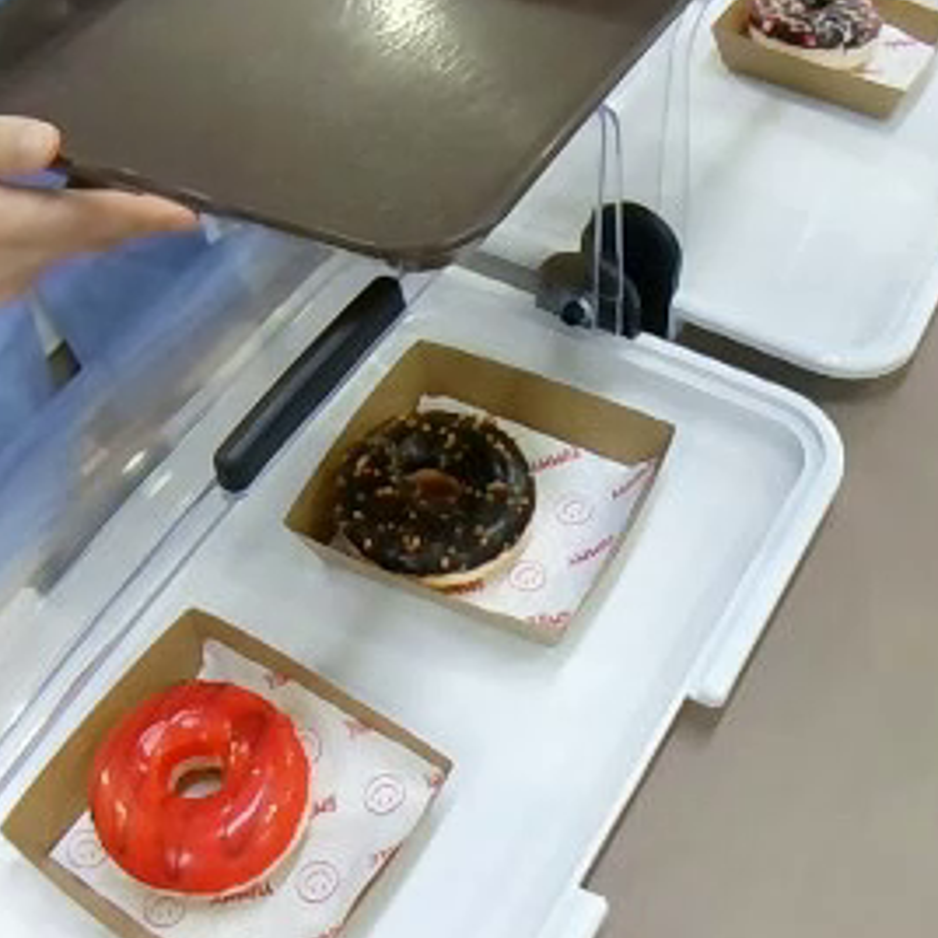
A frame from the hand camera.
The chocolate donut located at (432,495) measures 3.5 in across.
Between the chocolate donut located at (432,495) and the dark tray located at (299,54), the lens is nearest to the dark tray.
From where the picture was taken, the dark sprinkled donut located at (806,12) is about 31.8 in away.
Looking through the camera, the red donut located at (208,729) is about 19.3 in away.
